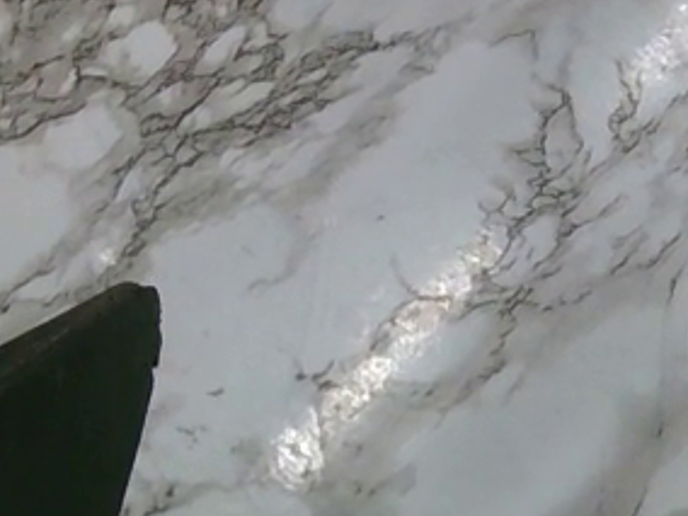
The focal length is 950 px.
How far apart are pixel (x=589, y=284) and pixel (x=107, y=107) in real space, point to point? Measure in inches. Number only. 8.0
Quick one: depth of pixel (x=551, y=449)? Measure in inches. Number only. 13.6
Pixel (x=589, y=284) closer than 30 inches to the lens? Yep
Could you check if pixel (x=597, y=432) is closer to the camera than 20 inches? Yep
From this vantage point, how far off is pixel (x=459, y=100)? Measure in inches. Number only. 14.3
In this photo, does pixel (x=524, y=476) lie less than 30 inches from the point the shot was taken from? Yep
What's the depth to pixel (x=291, y=197)? Measure in inches. Number only. 14.7
